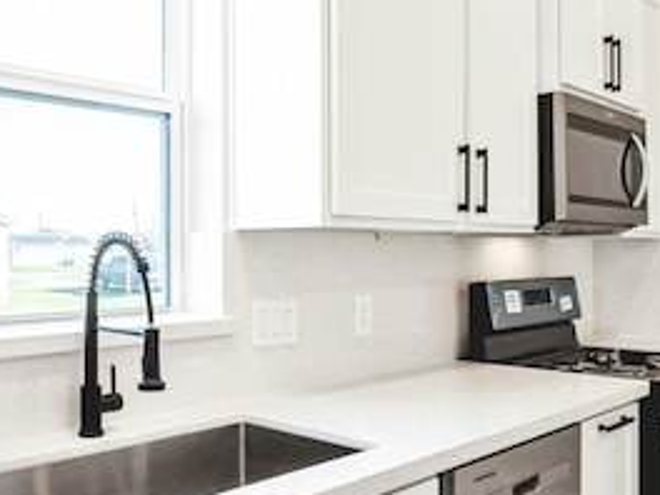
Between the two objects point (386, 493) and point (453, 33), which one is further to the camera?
point (453, 33)

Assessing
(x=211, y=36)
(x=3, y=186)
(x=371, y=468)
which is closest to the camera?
(x=371, y=468)

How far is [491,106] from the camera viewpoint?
7.45 feet

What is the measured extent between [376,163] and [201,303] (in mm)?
535

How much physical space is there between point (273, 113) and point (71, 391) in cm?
77

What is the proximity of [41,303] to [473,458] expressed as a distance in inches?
37.5

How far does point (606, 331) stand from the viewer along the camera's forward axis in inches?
143

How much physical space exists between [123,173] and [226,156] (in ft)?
0.83

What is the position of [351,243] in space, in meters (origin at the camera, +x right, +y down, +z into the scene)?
(0.05, -0.01, 2.25)

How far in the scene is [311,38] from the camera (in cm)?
178

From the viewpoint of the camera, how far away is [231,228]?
1.92 metres

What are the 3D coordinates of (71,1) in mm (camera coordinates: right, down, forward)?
(-593, -563, 1752)

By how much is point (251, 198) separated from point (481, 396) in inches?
29.9

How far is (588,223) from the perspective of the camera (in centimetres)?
263

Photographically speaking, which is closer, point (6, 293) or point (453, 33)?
point (6, 293)

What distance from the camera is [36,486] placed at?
4.51ft

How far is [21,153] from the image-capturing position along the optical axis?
1.65 meters

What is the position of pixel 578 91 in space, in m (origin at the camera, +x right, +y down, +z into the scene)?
(0.75, -0.48, 2.61)

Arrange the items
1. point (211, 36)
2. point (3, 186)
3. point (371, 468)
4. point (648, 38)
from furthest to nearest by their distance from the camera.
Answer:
point (648, 38) → point (211, 36) → point (3, 186) → point (371, 468)

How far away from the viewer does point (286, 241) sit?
6.75ft

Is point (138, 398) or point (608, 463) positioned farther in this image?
point (608, 463)

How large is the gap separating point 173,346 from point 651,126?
2.41 meters

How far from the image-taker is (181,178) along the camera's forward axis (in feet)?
6.43
